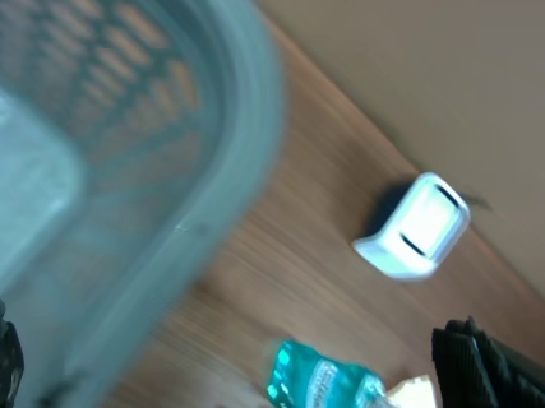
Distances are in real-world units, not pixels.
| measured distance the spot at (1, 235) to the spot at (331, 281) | 377 millimetres |
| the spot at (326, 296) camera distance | 534 millimetres |
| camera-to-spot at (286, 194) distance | 516 millimetres |
